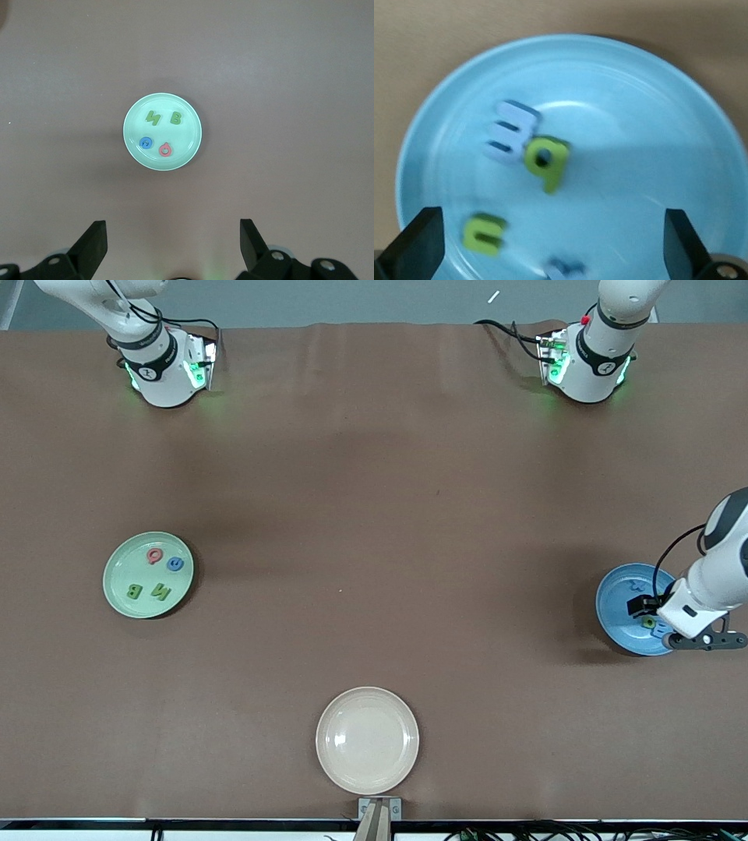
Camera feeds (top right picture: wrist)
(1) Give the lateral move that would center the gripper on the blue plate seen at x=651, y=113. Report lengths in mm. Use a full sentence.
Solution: Lining my fingers up with the blue plate seen at x=651, y=113 takes a sideways move of 53 mm to the right.
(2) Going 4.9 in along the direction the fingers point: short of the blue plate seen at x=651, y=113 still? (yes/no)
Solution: no
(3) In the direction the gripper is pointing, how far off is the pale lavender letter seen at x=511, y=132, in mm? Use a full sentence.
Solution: The pale lavender letter seen at x=511, y=132 lies ahead of the gripper tips, along the gripper axis, by 57 mm.
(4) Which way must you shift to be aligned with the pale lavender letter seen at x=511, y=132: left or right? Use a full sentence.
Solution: Relative to my fingers, the pale lavender letter seen at x=511, y=132 is on my left.
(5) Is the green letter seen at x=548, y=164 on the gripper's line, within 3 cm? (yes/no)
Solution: yes
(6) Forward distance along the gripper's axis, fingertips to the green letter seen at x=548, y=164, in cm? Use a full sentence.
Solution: In the pointing direction, the distance still to close between the jaws and the green letter seen at x=548, y=164 is 5.7 cm.
